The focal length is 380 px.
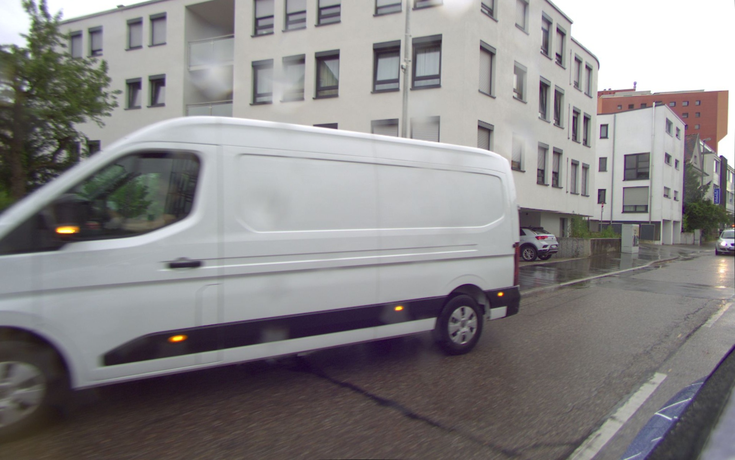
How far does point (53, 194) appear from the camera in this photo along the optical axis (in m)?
2.74

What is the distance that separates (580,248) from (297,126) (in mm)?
19142

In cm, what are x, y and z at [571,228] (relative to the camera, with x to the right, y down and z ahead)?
(1111, 14, 2018)

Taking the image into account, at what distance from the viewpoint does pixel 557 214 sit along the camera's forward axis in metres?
20.8

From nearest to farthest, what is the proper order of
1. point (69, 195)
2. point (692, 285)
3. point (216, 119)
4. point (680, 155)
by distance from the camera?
point (69, 195)
point (216, 119)
point (692, 285)
point (680, 155)

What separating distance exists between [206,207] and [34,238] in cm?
114

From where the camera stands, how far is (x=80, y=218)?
2.65 meters

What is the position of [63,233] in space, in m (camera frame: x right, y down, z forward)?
(-2.09, 0.05, 2.66)

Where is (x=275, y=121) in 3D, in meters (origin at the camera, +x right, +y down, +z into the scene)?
(-0.83, -0.94, 3.59)

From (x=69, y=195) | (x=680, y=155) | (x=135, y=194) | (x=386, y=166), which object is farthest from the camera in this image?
(x=680, y=155)

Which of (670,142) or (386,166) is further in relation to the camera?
(670,142)

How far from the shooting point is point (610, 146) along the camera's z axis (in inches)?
1362

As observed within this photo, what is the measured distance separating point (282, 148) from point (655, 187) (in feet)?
126

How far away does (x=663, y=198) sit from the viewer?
31739 mm

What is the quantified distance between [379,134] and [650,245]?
2870cm

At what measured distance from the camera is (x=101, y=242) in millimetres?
2862

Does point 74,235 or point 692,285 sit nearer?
point 74,235

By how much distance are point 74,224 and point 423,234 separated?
10.2 feet

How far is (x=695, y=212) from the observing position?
125 feet

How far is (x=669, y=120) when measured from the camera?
3189 cm

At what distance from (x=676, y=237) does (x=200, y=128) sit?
43.2 meters

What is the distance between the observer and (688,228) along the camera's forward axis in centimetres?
3806

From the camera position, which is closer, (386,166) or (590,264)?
(386,166)
